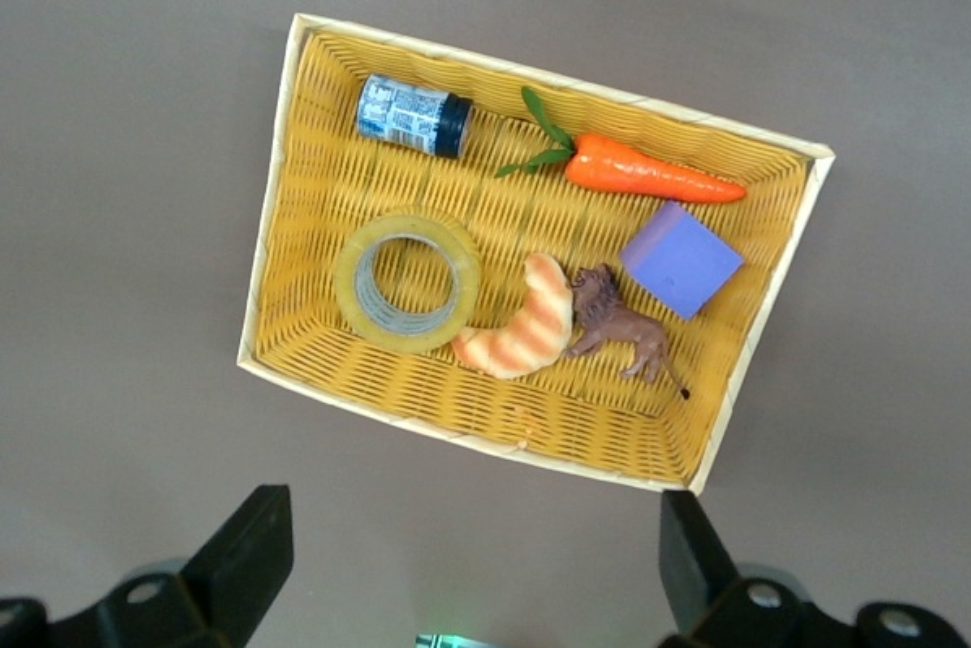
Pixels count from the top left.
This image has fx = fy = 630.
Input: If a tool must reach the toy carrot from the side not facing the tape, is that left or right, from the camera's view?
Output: Right.
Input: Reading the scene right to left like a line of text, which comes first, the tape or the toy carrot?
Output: The toy carrot.
